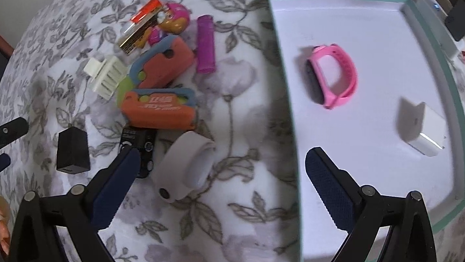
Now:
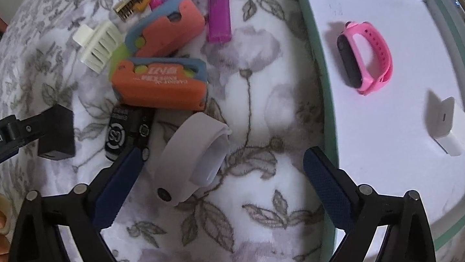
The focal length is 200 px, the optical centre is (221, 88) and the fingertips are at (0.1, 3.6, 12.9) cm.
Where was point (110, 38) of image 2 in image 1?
[116, 70]
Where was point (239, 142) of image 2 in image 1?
[223, 153]
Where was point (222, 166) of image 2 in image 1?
[210, 172]
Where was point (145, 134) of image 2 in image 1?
[150, 149]
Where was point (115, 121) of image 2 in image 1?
[125, 140]
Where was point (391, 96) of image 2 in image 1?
[359, 107]
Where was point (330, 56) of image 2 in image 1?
[299, 79]
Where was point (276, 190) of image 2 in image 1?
[255, 191]
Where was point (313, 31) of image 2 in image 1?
[282, 59]
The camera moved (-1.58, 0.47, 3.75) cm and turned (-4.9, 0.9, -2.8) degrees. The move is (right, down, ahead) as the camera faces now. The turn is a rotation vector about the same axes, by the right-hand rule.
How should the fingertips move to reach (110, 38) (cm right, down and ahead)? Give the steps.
Same point in image 1: (116, 70)
Lens distortion: too large to triangulate
Estimated depth ≈ 17.5 cm
Right of the camera ≈ -11.2 cm
Down from the camera ≈ -5.1 cm
From the fingertips = (right, down, depth) − fingertips = (-11.2, -5.1, 17.5) − (0.1, 3.6, 12.9) = (-11.3, -8.7, 4.6) cm
Would the fingertips close on that exact spot? no
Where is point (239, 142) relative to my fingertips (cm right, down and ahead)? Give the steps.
Same point in image 1: (223, 153)
Lens distortion: small
Corrected for the turn = (223, 153) rotated by (4.9, -0.9, 2.8) degrees = (217, 135)
Parallax in x = 217 − 239 = -22 px
Pixels from centre = 217 − 221 = -4 px
Depth = (focal length × move right − pixels from centre × move ahead) ÷ parallax = (200 × (-1.58) − (-4) × 3.75) ÷ (-22) = (-316 − (-15)) ÷ (-22) = -301 ÷ (-22) = 13.7 cm
Right of the camera = (x − centre x) × depth ÷ focal length = (239 − 221) × 13.7 ÷ 200 = 1.2 cm
Down from the camera = (y − centre y) × depth ÷ focal length = (142 − 88) × 13.7 ÷ 200 = 3.7 cm
From the fingertips = (right, down, depth) − fingertips = (1.2, 3.7, 13.7) − (0.1, 3.6, 12.9) = (1.1, 0.1, 0.8) cm
Would the fingertips close on that exact spot? maybe
